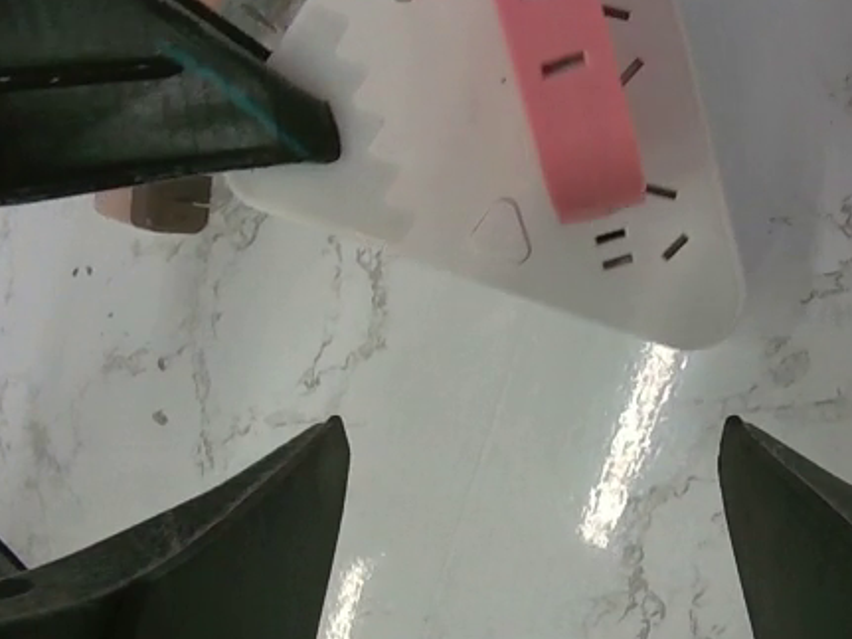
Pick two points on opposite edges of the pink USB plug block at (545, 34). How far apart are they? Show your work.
Real span ≈ 1.5 cm
Edges: (509, 44), (604, 19)
Apparent span = √((604 − 509)² + (44 − 19)²) = 98 px
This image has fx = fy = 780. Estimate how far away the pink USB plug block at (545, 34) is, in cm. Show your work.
Distance = focal length × real span / apparent span = 780 × 1.5 / 98 = 11.9 cm
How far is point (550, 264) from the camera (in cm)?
18.6
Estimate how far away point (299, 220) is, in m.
0.189
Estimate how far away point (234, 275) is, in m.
0.322
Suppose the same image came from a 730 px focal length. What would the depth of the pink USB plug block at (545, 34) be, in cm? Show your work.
Distance = focal length × real span / apparent span = 730 × 1.5 / 98 = 11.2 cm
